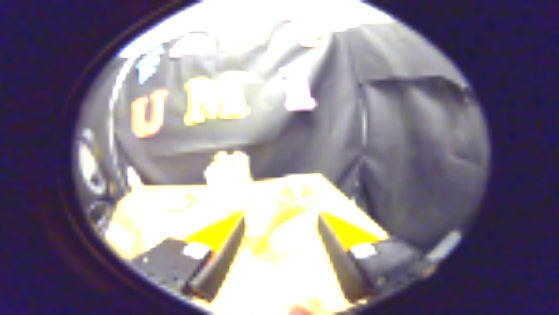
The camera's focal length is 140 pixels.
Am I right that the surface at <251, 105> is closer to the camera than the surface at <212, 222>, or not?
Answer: No
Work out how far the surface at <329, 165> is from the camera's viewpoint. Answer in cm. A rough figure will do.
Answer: 83
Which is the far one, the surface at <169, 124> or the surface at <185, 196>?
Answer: surface at <169, 124>
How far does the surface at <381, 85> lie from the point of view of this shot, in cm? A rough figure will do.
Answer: 59
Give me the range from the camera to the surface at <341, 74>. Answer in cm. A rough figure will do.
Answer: 71
